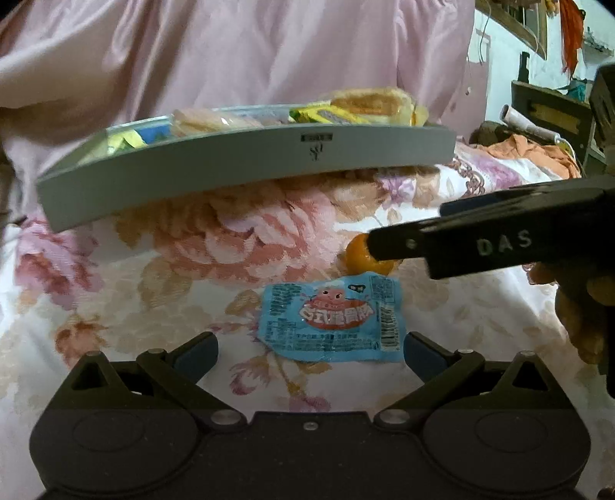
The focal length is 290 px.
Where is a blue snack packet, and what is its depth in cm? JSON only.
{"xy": [349, 318], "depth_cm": 16.4}
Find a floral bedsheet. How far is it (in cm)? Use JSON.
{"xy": [127, 284], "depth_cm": 17.6}
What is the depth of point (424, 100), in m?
0.565
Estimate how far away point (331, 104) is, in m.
0.292
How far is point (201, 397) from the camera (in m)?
0.065
